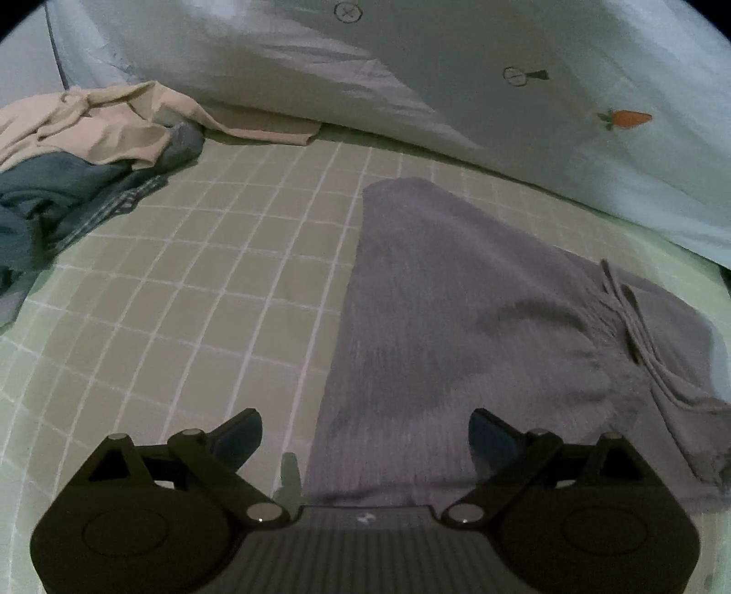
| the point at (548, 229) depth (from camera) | 33.3 cm |
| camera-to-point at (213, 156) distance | 35.0 cm |
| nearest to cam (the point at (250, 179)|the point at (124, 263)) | the point at (124, 263) |
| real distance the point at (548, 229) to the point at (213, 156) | 41.0 cm |
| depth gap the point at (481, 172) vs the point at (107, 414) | 20.7 cm |
